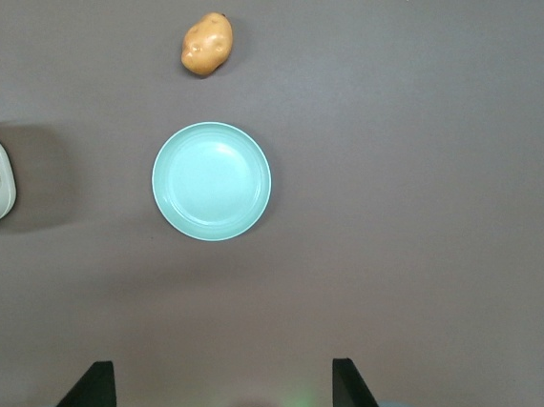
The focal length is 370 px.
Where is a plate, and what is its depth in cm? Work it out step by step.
Location: (211, 169)
Edges: (152, 181), (270, 181)
Size in pixels = 270 - 152 = 118 px
Physical size: about 19.7 cm
Distance = focal length * physical size / size in pixels = 370 * 19.7 / 118 = 61.8 cm
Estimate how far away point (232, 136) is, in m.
0.602
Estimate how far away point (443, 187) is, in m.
0.638
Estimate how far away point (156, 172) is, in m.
0.609
